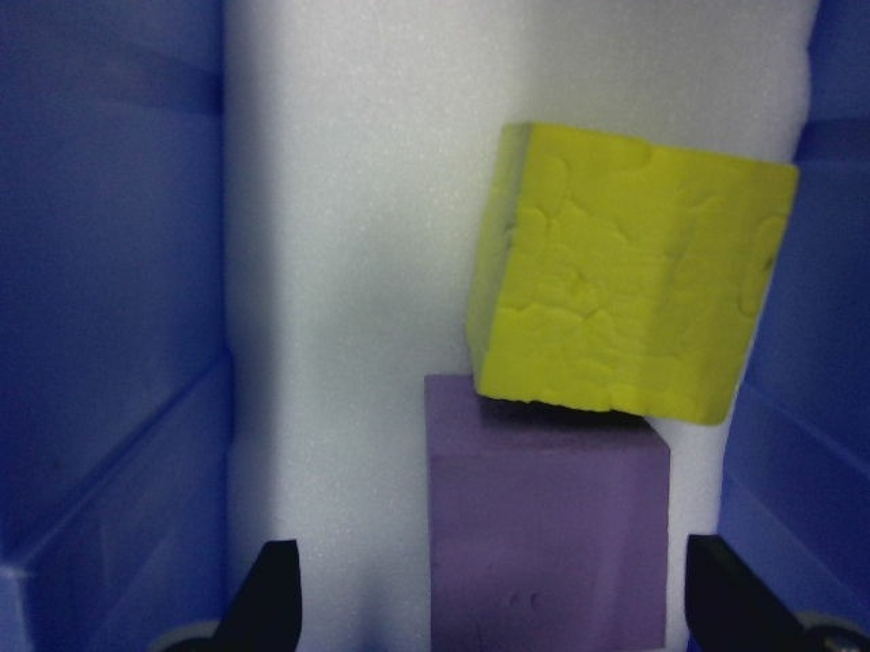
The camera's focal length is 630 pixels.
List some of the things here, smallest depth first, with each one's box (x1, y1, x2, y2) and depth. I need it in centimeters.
1. blue plastic bin: [0, 0, 231, 652]; 13.4 cm
2. yellow foam cube: [466, 124, 798, 424]; 13.8 cm
3. purple cube: [425, 375, 669, 652]; 15.3 cm
4. blue plastic bin: [719, 0, 870, 632]; 17.9 cm

